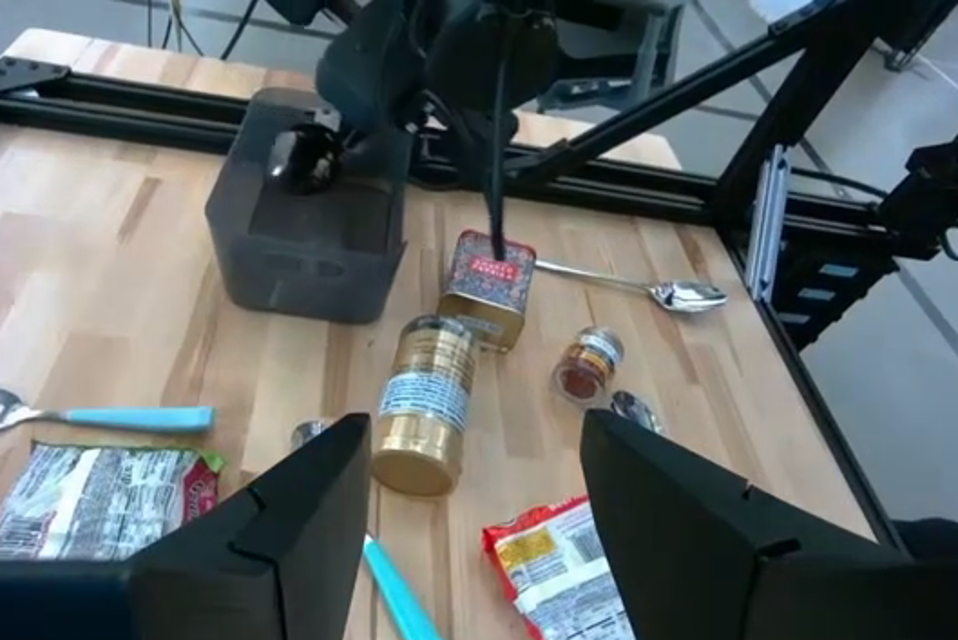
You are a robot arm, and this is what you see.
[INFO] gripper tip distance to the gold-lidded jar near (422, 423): 238 mm
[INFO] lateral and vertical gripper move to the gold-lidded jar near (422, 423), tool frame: left by 12 mm, then down by 113 mm
